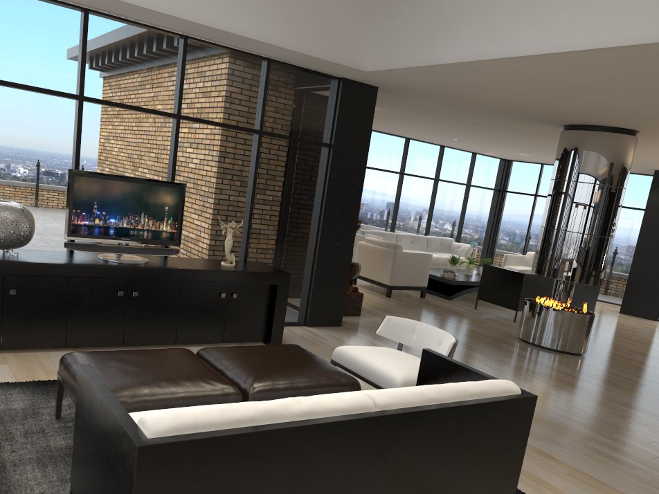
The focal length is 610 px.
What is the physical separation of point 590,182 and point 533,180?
688cm

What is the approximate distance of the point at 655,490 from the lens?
12.6ft

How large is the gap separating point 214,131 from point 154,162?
0.68m

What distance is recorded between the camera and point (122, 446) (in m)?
2.00

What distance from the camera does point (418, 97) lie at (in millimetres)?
7271

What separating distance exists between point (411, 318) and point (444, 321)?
507mm

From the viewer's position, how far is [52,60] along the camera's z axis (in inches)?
204

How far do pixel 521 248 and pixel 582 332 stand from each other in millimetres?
6865

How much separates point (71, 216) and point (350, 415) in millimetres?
3485

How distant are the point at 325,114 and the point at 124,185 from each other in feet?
8.01

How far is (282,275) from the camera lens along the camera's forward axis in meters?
5.82

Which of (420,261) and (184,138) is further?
(420,261)

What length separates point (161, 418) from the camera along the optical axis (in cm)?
201

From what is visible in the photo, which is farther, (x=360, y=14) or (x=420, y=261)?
(x=420, y=261)

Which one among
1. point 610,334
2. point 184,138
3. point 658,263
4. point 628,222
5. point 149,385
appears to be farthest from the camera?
point 628,222

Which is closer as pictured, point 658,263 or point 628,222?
point 658,263

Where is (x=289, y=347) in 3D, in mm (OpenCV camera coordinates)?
(-280, 706, 4238)

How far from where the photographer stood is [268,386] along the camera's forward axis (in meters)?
3.49

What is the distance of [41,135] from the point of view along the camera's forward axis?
5.21m

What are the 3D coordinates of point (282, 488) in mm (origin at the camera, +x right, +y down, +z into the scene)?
(-178, 904, 2216)

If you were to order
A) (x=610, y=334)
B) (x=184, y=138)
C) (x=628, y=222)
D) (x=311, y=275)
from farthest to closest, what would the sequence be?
(x=628, y=222) → (x=610, y=334) → (x=311, y=275) → (x=184, y=138)

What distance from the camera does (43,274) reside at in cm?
463

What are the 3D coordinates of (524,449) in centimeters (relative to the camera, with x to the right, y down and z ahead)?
(100, 104, 305)
